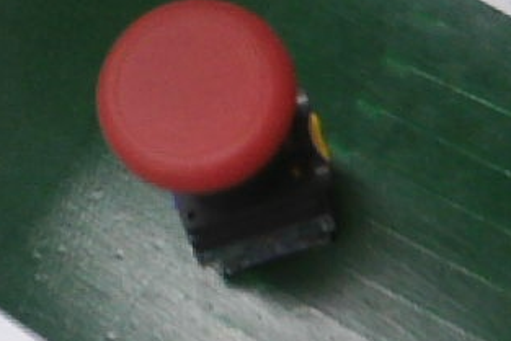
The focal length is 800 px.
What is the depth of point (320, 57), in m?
0.231
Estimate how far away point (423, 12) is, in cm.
23.1
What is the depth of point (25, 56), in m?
0.236
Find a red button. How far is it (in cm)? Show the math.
Pixel: (198, 88)
Edge pixels: (127, 165), (267, 25)
Size in pixels = sqrt((267 - 127)^2 + (165 - 25)^2) = 198 px
Physical size: about 3.9 cm
Depth = focal length * physical size / size in pixels = 800 * 3.9 / 198 = 15.8 cm
